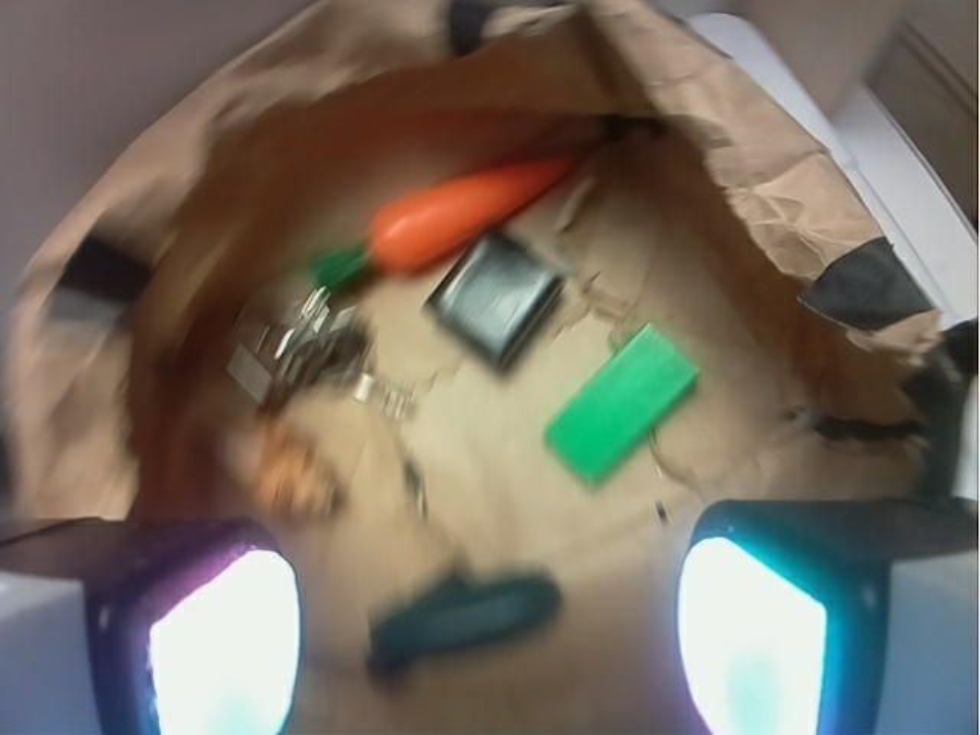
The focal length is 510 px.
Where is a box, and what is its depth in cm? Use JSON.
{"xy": [493, 300], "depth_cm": 21.6}
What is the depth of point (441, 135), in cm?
22.1
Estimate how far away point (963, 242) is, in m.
0.207
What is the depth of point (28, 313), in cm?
14.3
